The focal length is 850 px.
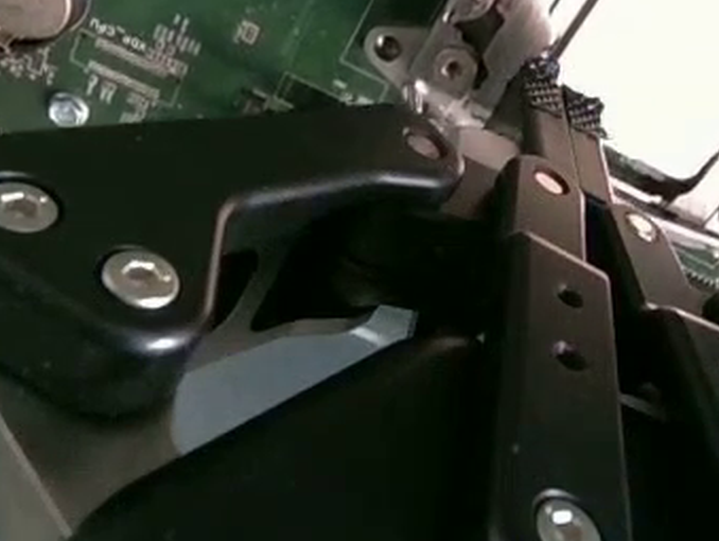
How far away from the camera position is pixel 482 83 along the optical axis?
159mm

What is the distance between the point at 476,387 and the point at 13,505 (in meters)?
0.040

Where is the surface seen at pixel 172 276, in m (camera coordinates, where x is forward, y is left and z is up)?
(0.077, 0.016, 0.000)

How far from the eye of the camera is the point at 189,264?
7.9 cm

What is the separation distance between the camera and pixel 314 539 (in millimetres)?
65

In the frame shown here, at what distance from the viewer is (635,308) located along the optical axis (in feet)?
0.336

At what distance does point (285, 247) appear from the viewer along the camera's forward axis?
105 mm

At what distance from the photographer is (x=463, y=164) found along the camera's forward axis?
121 mm

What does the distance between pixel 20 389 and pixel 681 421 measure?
6.2 centimetres

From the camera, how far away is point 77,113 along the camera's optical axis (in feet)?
0.595

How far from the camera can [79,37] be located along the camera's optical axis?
6.79 inches

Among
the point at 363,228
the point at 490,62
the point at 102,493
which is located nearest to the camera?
the point at 102,493

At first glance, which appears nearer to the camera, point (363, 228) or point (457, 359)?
point (457, 359)

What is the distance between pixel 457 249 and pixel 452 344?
25 mm

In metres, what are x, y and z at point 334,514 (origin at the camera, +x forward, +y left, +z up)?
(0.068, 0.002, -0.019)

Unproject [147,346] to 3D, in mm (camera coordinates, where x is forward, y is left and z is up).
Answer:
(71, 17, -6)

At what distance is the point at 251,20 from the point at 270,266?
0.079 metres

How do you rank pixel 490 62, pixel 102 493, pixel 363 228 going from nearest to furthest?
pixel 102 493, pixel 363 228, pixel 490 62

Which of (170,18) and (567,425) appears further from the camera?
(170,18)

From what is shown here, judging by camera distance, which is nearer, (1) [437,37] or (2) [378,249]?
(2) [378,249]

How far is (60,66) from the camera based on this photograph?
177mm
